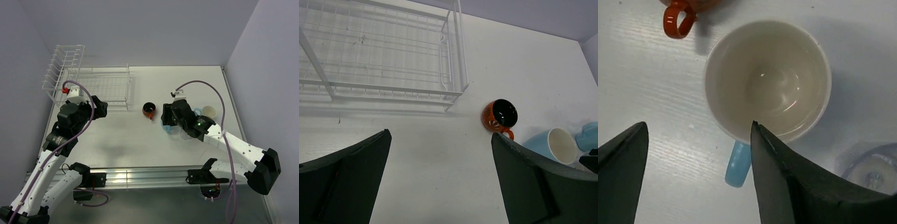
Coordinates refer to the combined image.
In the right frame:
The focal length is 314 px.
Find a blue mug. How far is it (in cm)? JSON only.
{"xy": [766, 82], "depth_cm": 28.8}
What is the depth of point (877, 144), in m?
0.273
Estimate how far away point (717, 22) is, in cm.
31.5
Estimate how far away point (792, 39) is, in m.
0.208
